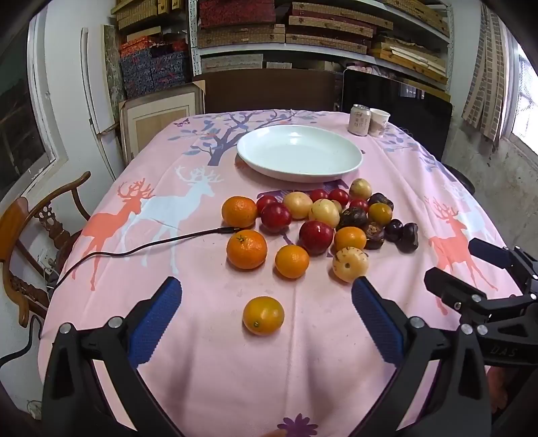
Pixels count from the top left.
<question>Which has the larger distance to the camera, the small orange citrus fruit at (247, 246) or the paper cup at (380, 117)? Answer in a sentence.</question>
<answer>Between the small orange citrus fruit at (247, 246) and the paper cup at (380, 117), the one lying at greater depth is the paper cup.</answer>
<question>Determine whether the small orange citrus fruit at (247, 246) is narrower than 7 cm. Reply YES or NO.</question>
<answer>YES</answer>
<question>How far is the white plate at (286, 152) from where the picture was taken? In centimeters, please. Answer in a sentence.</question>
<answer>From where the picture was taken, the white plate at (286, 152) is about 43.2 cm away.</answer>
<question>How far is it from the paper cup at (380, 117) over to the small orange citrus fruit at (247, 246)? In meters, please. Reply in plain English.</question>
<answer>Straight-line distance, the paper cup at (380, 117) to the small orange citrus fruit at (247, 246): 0.577 m.</answer>
